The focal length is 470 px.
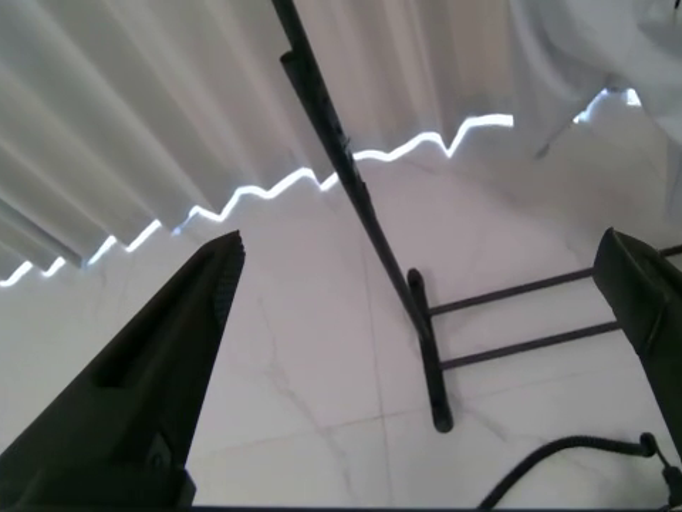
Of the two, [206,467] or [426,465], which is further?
[206,467]

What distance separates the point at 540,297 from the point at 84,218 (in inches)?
56.32

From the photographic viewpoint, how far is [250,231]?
1.50 meters

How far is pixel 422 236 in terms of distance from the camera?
1.26 meters

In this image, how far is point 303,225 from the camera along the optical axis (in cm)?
144.2

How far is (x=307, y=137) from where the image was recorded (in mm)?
1400

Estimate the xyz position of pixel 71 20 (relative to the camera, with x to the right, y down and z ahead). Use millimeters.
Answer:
(-625, -550, 1121)

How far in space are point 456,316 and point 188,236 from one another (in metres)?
0.96

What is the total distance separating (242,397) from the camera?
1.16 metres

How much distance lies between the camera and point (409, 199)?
1.35 m

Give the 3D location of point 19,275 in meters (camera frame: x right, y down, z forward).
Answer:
(-1.161, 0.070, 1.756)

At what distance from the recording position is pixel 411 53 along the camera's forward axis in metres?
1.25

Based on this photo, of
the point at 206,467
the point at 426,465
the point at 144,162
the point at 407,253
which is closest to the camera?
the point at 426,465

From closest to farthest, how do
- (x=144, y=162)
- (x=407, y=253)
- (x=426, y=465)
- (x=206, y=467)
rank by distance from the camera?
1. (x=426, y=465)
2. (x=206, y=467)
3. (x=407, y=253)
4. (x=144, y=162)

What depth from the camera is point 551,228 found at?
1.13 meters

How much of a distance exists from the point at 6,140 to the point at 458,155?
4.213 ft

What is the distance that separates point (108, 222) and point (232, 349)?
0.69m

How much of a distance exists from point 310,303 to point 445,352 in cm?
39.7

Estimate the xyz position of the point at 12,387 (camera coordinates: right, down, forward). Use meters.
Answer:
(-0.978, 0.394, 1.448)

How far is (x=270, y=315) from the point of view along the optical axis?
1.28 m

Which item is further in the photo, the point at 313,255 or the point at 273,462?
the point at 313,255

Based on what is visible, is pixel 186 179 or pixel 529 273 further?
pixel 186 179

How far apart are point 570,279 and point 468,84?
67.3cm
